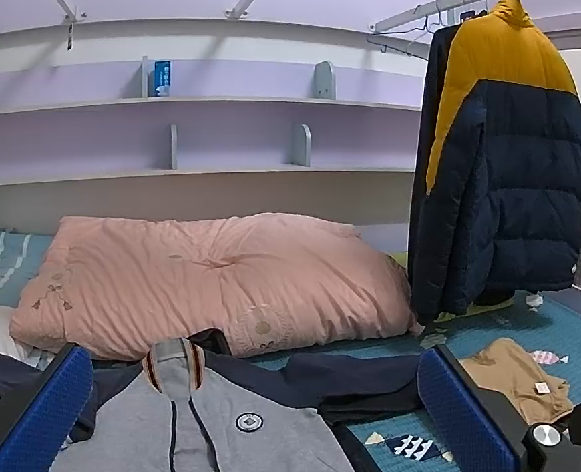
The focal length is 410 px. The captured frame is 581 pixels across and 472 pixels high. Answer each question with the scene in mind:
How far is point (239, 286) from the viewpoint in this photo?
0.907 m

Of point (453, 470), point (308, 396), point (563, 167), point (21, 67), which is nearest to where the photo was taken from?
point (453, 470)

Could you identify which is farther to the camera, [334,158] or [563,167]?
[334,158]

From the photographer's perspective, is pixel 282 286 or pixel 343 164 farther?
pixel 343 164

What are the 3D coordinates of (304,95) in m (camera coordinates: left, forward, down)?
(-0.057, 1.427, -0.508)

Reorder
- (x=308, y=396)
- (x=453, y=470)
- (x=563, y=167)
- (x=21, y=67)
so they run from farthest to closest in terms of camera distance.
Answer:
1. (x=21, y=67)
2. (x=563, y=167)
3. (x=308, y=396)
4. (x=453, y=470)

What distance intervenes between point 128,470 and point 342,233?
894mm

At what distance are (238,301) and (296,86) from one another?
87.4 centimetres

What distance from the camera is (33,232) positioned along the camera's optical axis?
1.242m

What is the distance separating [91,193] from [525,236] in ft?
4.335

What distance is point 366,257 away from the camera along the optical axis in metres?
1.025

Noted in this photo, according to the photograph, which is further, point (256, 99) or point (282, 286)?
point (256, 99)

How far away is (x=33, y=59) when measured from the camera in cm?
110.7

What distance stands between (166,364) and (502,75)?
970 millimetres

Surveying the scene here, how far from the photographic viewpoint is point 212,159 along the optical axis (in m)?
1.360

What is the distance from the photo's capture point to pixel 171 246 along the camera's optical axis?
101.1 cm

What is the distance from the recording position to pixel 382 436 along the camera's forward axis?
665mm

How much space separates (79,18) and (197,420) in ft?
4.128

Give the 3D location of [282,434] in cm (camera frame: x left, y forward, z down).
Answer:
(0.8, 65.3, 34.4)

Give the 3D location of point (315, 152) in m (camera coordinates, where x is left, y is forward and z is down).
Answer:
(-0.092, 1.459, -0.300)

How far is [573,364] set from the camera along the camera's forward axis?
82.2 centimetres

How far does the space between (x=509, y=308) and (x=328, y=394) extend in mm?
762

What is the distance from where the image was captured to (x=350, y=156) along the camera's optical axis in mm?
1502
